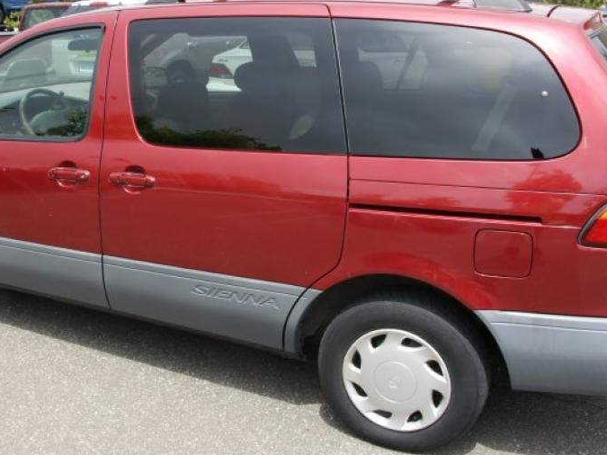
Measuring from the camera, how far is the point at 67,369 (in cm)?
371

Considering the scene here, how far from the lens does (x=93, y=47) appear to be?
353cm

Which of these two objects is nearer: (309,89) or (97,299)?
(309,89)

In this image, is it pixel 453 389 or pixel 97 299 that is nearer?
pixel 453 389

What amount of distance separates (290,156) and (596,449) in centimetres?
172

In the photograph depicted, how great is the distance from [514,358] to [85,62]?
2.37m

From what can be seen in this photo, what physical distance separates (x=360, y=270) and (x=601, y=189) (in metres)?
0.91

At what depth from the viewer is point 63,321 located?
14.0ft

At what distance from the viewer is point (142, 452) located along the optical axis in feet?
10.0

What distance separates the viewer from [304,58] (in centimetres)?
309

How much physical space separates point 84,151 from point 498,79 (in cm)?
187

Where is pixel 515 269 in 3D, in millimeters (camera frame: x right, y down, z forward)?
(760, 148, 2758)

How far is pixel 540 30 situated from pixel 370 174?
82 cm

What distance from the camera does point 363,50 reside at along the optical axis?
3.01 metres

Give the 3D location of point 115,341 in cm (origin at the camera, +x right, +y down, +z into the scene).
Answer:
(-101, 61, 403)

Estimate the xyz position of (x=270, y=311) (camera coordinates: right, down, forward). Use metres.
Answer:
(-0.14, 0.36, 3.20)

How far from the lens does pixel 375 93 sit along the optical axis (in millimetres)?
2972

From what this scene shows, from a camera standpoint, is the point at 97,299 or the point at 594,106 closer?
the point at 594,106

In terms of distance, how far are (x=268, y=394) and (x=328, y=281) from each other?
2.61 feet

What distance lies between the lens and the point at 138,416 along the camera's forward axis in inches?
130

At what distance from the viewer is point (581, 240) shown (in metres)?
2.68
